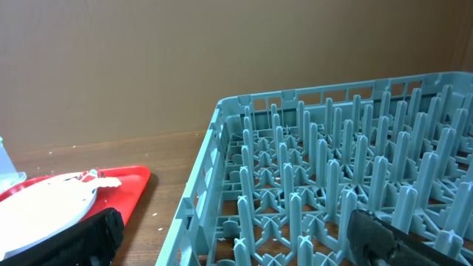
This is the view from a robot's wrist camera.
Left of the end effector or right of it, where's the red tray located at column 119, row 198? Answer: Left
would 0.2 m of forward travel leave the gripper short of the red tray Answer: Yes
